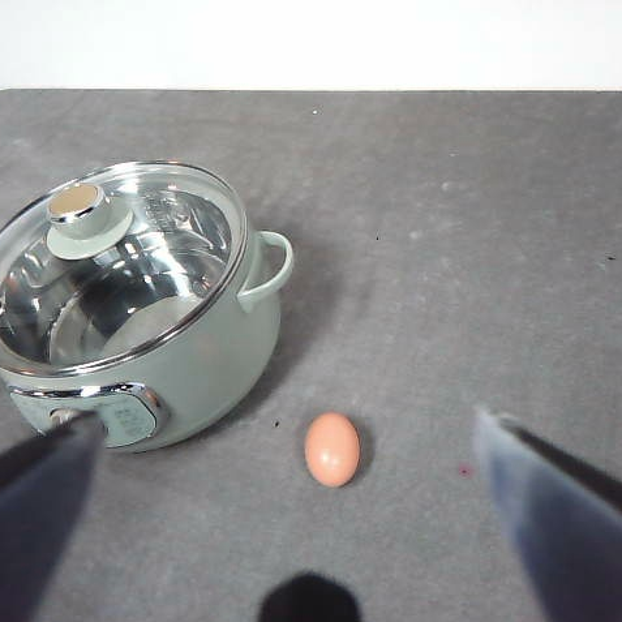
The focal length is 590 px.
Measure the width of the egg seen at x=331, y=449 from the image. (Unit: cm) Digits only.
4.1
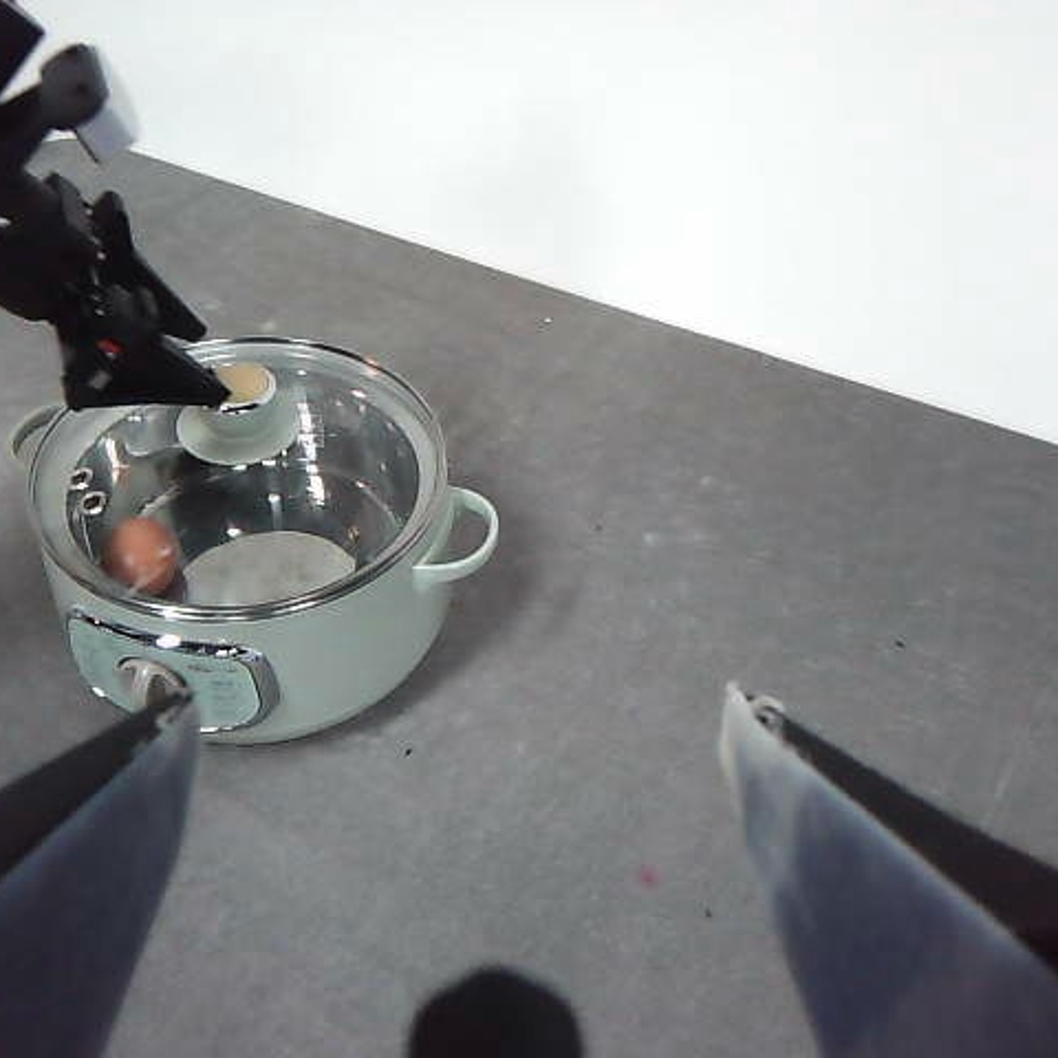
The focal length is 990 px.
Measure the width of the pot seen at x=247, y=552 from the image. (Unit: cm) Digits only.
22.8
